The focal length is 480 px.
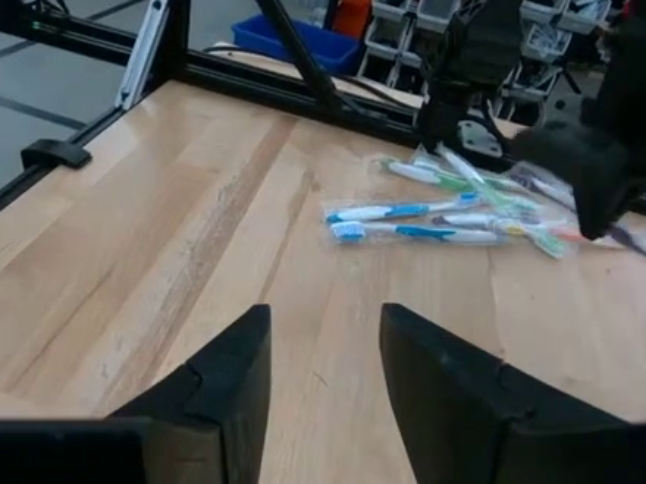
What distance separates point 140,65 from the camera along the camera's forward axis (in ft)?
1.778

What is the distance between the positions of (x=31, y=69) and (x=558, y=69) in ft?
8.176

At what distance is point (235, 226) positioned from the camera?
421 millimetres

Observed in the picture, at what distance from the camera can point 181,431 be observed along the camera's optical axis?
4.0 centimetres

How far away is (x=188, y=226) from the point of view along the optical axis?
0.406 meters

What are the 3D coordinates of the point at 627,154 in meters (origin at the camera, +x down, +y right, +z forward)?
(-0.054, 0.187, 0.309)

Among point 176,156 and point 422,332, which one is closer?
point 422,332

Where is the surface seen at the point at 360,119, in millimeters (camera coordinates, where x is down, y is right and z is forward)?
(-156, 46, 609)

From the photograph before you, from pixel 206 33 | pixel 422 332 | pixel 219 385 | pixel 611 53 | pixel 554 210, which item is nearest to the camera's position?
pixel 219 385

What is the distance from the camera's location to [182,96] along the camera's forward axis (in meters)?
0.590

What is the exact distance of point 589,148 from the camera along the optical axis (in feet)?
0.968

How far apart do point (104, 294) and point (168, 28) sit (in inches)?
15.20

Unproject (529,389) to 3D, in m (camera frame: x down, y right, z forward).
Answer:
(0.021, 0.028, 0.068)

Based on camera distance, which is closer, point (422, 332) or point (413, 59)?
point (422, 332)

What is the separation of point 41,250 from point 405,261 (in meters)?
0.306

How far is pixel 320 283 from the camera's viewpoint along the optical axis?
0.392 metres

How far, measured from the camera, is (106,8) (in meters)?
2.989

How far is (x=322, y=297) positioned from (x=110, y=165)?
0.249 meters

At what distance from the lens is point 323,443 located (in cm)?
28.8

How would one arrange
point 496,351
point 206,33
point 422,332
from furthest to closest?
point 206,33 → point 496,351 → point 422,332

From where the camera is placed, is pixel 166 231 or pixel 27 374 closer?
pixel 27 374

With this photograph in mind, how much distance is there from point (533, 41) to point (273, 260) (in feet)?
6.384

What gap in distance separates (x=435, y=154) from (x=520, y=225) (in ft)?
0.469
